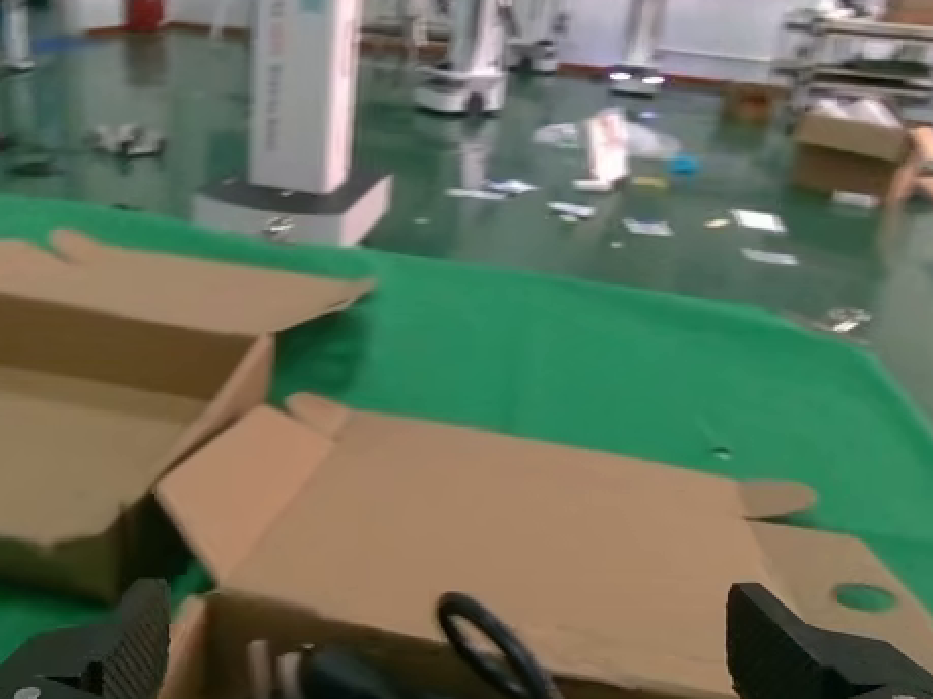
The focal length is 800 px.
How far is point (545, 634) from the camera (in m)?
0.299
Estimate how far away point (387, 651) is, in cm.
28.6
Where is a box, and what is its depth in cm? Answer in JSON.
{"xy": [366, 515], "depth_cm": 37.8}
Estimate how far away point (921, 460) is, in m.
0.515
